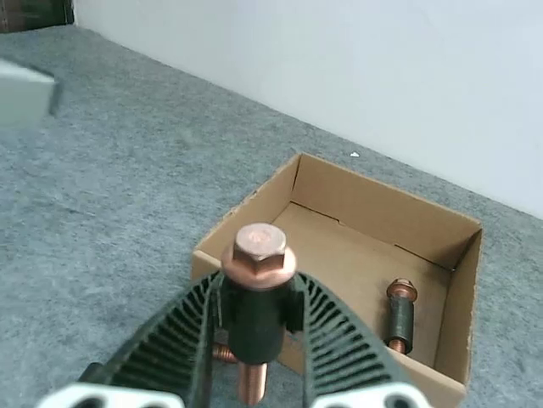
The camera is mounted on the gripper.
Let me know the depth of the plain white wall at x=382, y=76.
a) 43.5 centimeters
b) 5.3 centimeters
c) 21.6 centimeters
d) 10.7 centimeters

a

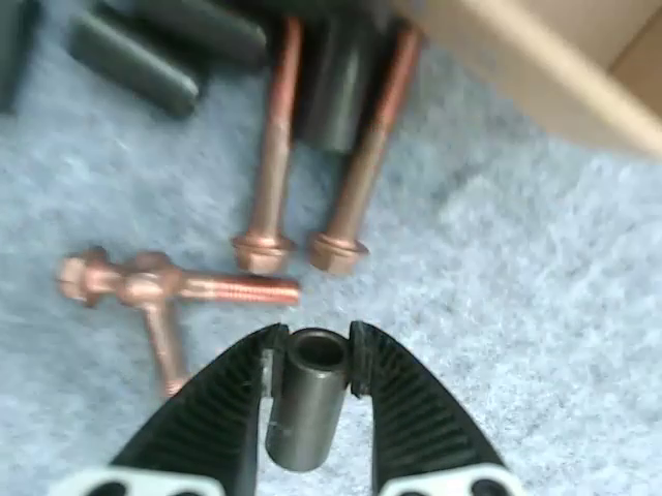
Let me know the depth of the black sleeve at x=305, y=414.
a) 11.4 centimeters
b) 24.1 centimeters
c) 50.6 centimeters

a

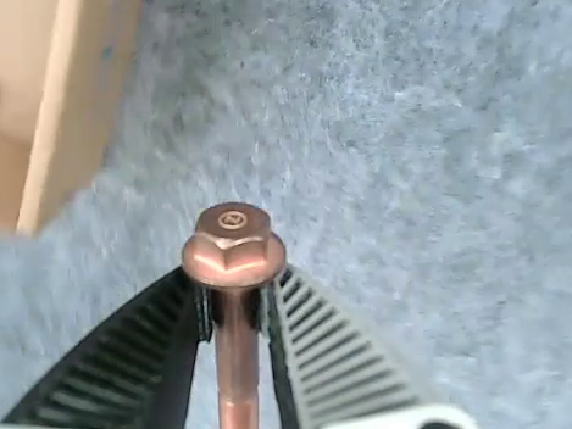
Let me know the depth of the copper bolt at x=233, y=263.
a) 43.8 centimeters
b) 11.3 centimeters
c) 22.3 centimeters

b

